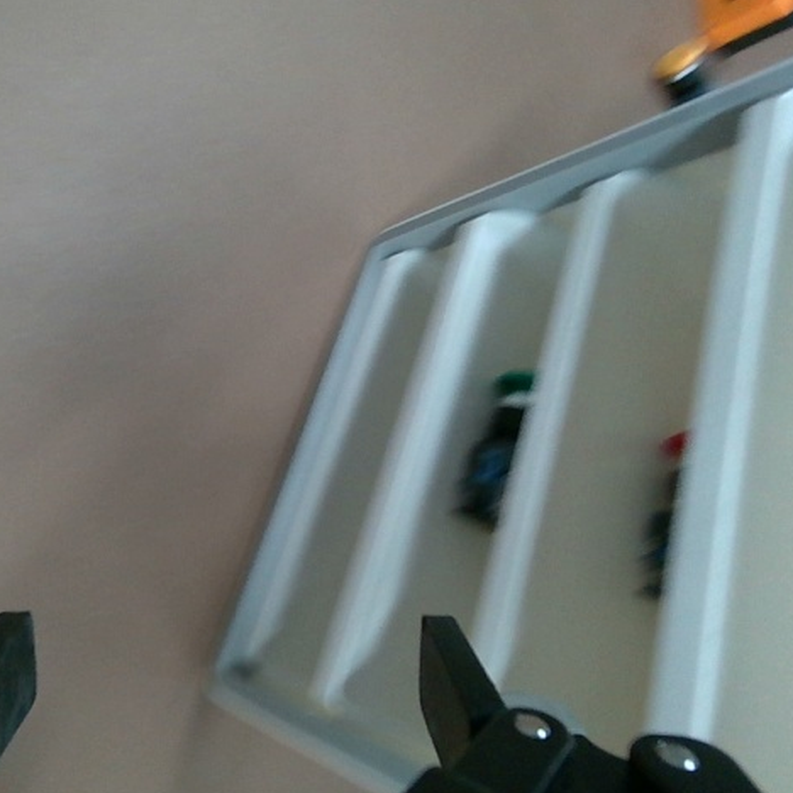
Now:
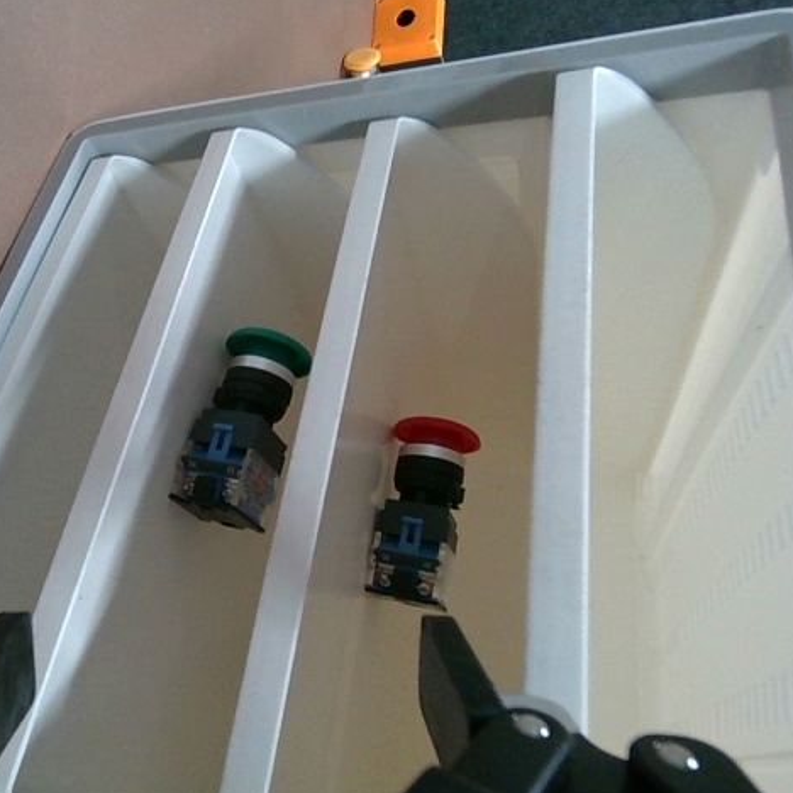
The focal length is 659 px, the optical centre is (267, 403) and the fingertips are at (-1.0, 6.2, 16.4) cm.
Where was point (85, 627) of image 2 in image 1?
[382, 604]
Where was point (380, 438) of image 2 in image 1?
[647, 453]
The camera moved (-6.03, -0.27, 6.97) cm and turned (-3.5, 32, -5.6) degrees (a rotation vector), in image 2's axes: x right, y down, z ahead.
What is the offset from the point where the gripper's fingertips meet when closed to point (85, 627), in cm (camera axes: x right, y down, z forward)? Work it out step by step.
Same point in image 1: (382, 604)
Lens distortion: small
With the camera's turn undone = (382, 604) rotated by (3.5, -32, 5.6) degrees = (-19, 564)
Parallax in x = -19 - 85 = -104 px
Pixels from centre = -19 - 267 = -286 px
Depth = (focal length * move right - pixels from centre * move ahead) / parallax = (659 * (-6.03) - (-286) * 6.97) / (-104) = (-3973.77 - (-1993.42)) / (-104) = -1980.35 / (-104) = 19.0 cm
Right of the camera = (x - centre x) * depth / focal length = (85 - 267) * 19.0 / 659 = -5.2 cm
Down from the camera = (y - centre y) * depth / focal length = (627 - 403) * 19.0 / 659 = 6.5 cm
Offset = (right, down, depth) - fingertips = (-5.2, 6.5, 19.0) - (-1.0, 6.2, 16.4) = (-4.2, 0.3, 2.6) cm
Between the fingers? no
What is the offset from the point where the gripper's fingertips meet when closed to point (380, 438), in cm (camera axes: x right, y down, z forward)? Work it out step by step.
Same point in image 1: (647, 453)
Lens distortion: small
With the camera's turn undone = (647, 453) rotated by (3.5, -32, 5.6) degrees = (240, 423)
Parallax in x = 240 - 380 = -140 px
Pixels from centre = 240 - 267 = -27 px
Depth = (focal length * move right - pixels from centre * move ahead) / parallax = (659 * (-6.03) - (-27) * 6.97) / (-140) = (-3973.77 - (-188.19)) / (-140) = -3785.58 / (-140) = 27.0 cm
Right of the camera = (x - centre x) * depth / focal length = (380 - 267) * 27.0 / 659 = 4.6 cm
Down from the camera = (y - centre y) * depth / focal length = (438 - 403) * 27.0 / 659 = 1.4 cm
Offset = (right, down, depth) - fingertips = (4.6, 1.4, 27.0) - (-1.0, 6.2, 16.4) = (5.6, -4.8, 10.6) cm
Between the fingers? no
